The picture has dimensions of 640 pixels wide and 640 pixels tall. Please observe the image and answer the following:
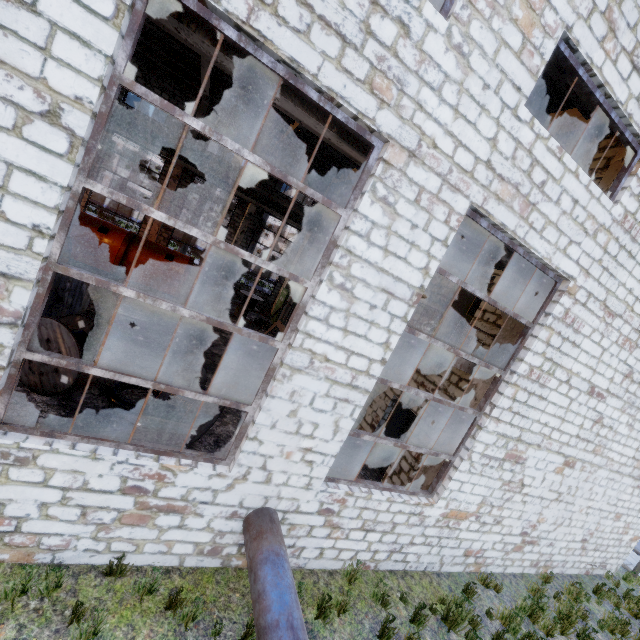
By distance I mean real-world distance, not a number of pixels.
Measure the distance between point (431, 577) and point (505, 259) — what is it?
7192 millimetres

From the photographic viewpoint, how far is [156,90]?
17469mm

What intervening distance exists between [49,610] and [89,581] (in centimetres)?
47

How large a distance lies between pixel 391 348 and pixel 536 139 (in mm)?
3788

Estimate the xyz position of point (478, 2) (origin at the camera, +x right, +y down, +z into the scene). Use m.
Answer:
(1.93, -3.87, 3.90)

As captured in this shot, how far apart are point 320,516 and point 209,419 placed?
324 centimetres

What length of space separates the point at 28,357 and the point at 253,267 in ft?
127

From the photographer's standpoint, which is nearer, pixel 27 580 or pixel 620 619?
pixel 27 580

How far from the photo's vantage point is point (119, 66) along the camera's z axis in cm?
312

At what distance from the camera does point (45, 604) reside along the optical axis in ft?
12.8

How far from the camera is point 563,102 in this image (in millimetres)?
7668

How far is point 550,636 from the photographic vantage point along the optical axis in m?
7.00

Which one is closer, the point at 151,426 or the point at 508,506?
the point at 151,426

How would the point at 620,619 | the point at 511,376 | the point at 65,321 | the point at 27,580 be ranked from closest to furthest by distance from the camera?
1. the point at 27,580
2. the point at 511,376
3. the point at 65,321
4. the point at 620,619

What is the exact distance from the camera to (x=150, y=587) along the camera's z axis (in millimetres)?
4453

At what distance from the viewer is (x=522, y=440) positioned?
7000 millimetres

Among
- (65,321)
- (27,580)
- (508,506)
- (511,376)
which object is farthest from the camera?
(508,506)

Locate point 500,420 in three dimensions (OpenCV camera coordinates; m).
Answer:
(3.68, 2.05, 6.53)

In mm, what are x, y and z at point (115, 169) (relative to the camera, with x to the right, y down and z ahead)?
(-21449, -15785, 33562)

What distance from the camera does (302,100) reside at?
4312 mm

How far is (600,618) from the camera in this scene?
8633 mm

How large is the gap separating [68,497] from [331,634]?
176 inches

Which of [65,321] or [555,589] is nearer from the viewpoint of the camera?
[65,321]
